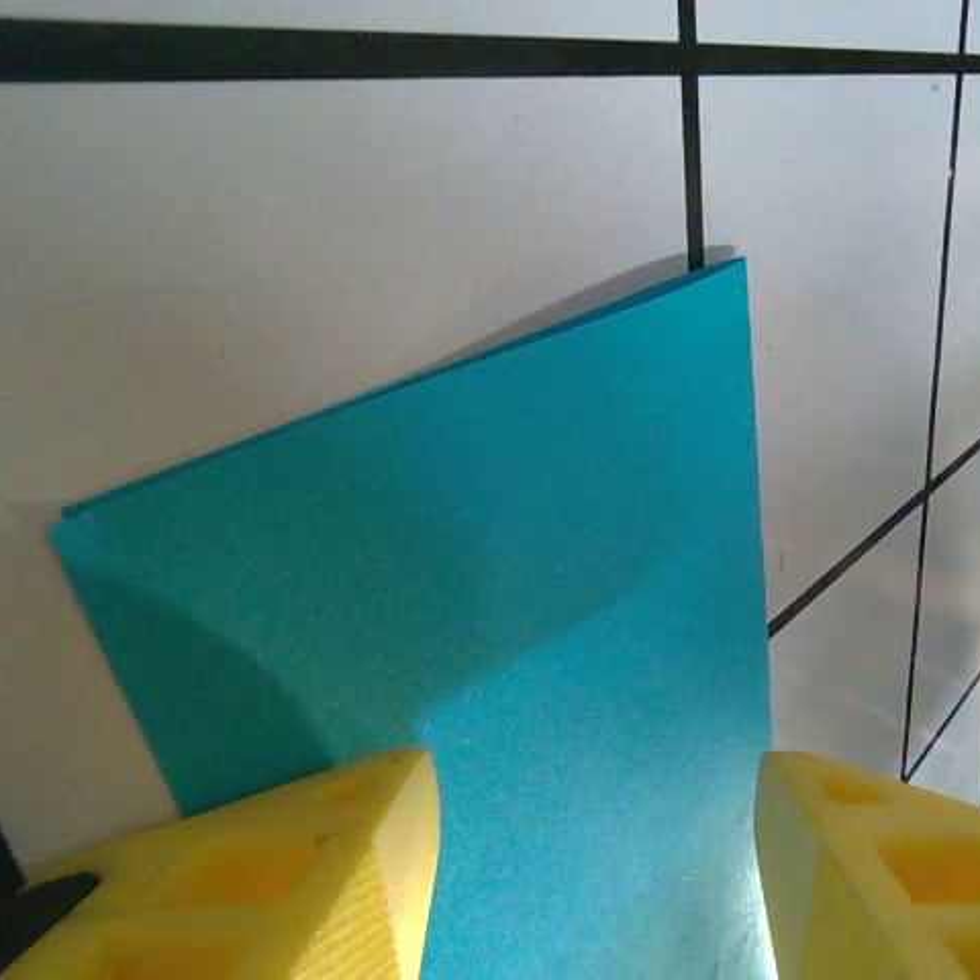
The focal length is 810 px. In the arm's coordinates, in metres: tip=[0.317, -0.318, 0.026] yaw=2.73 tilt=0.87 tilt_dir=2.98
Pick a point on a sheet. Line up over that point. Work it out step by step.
Sheet: pixel (544, 613)
Going straight down, the gripper lands at: (498, 738)
Offset right in the image ≈ 0.008 m
Offset up in the image ≈ 0.016 m
Image right, in the arm's axes = (cos(yaw), sin(yaw)) = (cos(2.73), sin(2.73)) = (-0.916, 0.400)
Image up, in the arm's axes = (-sin(yaw), cos(yaw)) = (-0.400, -0.916)
Move = offset right · image right + offset up · image up = 0.008 · (-0.916, 0.400) + 0.016 · (-0.400, -0.916) = (-0.014, -0.011) m
Target = tip + move = (0.317, -0.318) + (-0.014, -0.011) = (0.303, -0.329) m
Length of the move = √((-0.014)² + (-0.011)²) = 0.018 m
Already lined up (within 0.02 m)? 0.018 < 0.02, so yes
